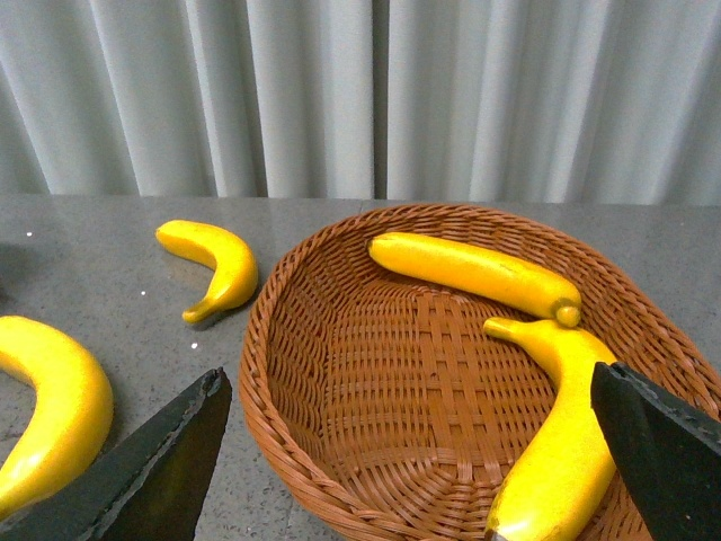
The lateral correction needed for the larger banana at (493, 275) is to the right.
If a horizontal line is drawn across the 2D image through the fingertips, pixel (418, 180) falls above it.
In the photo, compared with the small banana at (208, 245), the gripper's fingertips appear lower.
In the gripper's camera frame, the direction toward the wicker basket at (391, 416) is down.
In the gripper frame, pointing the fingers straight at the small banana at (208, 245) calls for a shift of 16.0 cm to the left and 12.7 cm down.
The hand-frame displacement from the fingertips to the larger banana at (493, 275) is 9.8 cm to the right, 11.1 cm down and 23.8 cm forward.
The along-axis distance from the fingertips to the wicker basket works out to 12.3 cm.
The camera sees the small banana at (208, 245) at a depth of 44.5 cm.
